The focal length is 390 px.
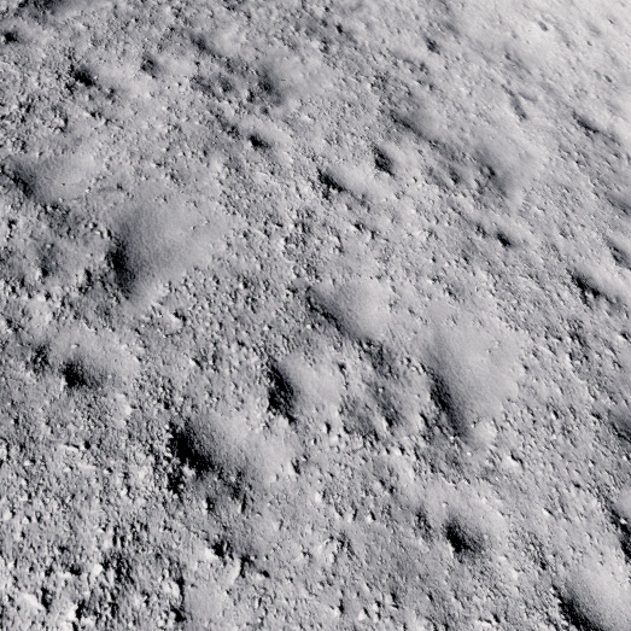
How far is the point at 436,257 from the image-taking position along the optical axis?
5.44 meters

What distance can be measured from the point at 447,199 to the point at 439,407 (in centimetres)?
334

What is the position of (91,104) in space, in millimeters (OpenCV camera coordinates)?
(-3257, -3087, 5671)

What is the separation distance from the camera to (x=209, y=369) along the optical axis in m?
4.20

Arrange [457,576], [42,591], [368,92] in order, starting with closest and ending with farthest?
1. [42,591]
2. [457,576]
3. [368,92]

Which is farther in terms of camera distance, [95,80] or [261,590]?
[95,80]

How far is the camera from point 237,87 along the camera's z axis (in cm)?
646

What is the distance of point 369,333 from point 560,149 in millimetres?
5707

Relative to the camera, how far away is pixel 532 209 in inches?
243

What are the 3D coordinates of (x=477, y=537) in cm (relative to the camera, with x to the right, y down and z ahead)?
(164, 224, 392)

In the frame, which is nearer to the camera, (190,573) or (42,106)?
(190,573)

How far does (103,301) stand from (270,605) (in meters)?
3.40

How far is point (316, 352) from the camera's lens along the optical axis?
4.54m

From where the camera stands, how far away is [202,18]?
7316 millimetres

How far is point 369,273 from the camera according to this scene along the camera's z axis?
5162 mm

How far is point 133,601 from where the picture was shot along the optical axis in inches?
128

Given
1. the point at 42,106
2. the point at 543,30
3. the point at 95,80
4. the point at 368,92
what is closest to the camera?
the point at 42,106

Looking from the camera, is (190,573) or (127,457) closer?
(190,573)

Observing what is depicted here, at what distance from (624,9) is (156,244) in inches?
544

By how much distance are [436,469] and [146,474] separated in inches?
114

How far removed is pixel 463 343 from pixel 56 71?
23.4 ft

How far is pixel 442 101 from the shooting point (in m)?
7.23

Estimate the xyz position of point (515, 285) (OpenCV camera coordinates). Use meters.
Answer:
(2.89, -0.44, 5.42)
